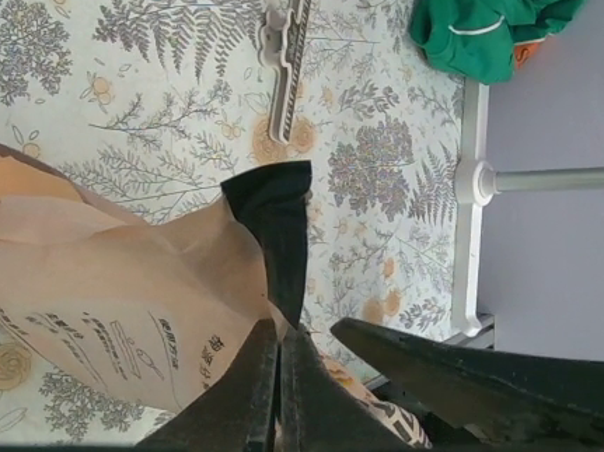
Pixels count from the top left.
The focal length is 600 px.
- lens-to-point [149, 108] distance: 391 mm
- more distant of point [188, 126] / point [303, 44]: point [303, 44]
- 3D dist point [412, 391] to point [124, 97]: 268 mm
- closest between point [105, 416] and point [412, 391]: point [412, 391]
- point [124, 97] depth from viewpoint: 375 mm
